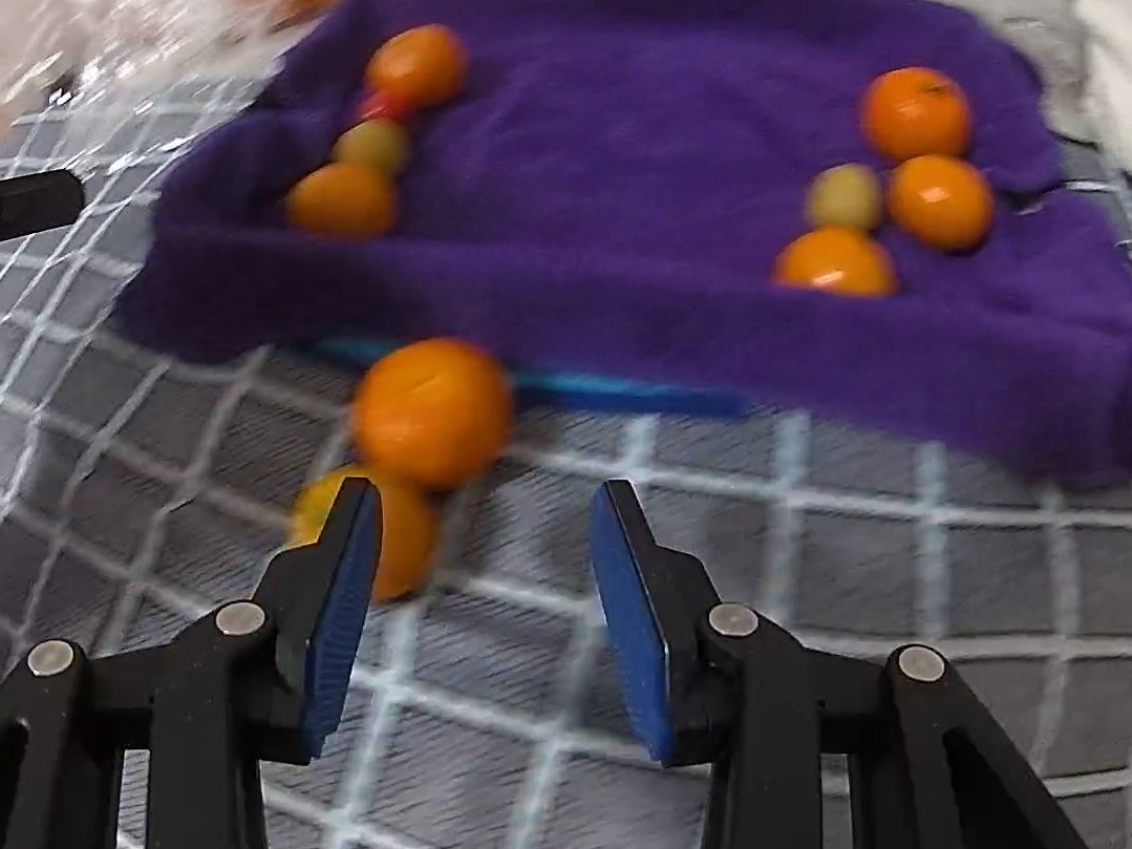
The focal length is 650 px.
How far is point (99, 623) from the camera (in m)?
0.157
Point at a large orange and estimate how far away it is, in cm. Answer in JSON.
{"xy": [433, 407], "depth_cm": 15.8}
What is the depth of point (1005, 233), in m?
0.170
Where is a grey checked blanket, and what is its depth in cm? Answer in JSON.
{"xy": [43, 479], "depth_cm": 19.3}
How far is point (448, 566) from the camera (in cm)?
15.8
